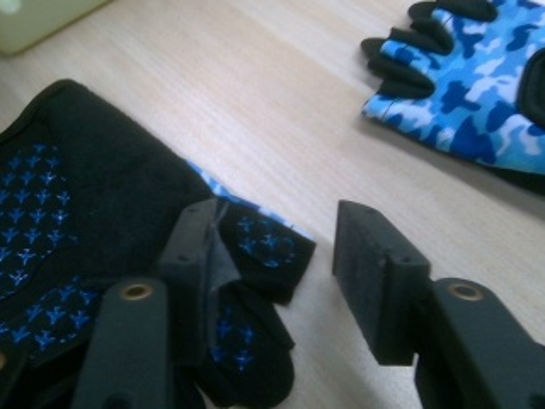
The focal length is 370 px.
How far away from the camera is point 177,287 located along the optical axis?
6.8 cm

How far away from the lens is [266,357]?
0.098 meters

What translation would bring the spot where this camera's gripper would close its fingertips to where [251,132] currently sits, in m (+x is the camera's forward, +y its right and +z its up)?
(0.025, -0.008, 0.033)

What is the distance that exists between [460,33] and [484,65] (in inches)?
0.68

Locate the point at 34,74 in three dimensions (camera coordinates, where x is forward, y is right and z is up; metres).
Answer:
(0.149, -0.101, 0.055)

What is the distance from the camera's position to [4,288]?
0.325ft

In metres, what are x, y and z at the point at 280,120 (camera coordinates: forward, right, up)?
(0.140, 0.003, 0.032)

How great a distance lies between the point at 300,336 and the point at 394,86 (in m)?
0.094

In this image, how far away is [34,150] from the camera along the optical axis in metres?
0.119

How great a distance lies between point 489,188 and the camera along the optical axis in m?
0.129

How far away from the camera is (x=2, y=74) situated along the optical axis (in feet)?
0.487

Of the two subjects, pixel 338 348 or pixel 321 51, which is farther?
pixel 321 51

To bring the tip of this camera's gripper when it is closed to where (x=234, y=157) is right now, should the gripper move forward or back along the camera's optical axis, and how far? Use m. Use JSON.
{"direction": "forward", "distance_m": 0.019}

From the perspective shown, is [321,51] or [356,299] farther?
[321,51]

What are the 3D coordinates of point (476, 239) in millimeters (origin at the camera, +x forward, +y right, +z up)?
(121, 63, -11)

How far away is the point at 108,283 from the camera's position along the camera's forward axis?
97 millimetres

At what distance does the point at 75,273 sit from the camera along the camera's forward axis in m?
0.102

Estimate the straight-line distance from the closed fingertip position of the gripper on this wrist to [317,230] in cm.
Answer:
1.7

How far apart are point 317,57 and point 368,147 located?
48 millimetres

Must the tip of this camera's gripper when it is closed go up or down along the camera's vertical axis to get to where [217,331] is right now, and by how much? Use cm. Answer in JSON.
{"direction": "down", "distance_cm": 2.5}

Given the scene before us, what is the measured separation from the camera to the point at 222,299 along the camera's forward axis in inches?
3.59

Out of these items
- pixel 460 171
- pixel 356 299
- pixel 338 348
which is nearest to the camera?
pixel 356 299

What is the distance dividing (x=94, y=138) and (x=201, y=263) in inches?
2.95

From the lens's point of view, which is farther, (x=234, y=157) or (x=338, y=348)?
(x=234, y=157)

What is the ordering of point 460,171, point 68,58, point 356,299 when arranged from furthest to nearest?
point 68,58, point 460,171, point 356,299

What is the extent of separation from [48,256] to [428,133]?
0.127 m

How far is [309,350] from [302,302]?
1.3cm
